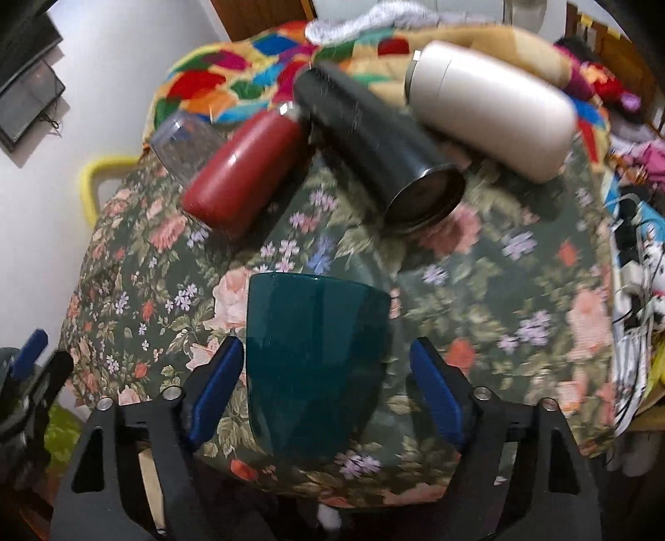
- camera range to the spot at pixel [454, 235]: 159 millimeters.
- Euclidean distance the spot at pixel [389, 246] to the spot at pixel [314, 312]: 93 millimeters.
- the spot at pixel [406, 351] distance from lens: 142 millimeters.
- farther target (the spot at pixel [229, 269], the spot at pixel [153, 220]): The spot at pixel [153, 220].
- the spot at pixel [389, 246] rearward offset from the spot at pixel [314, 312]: 72 millimeters.
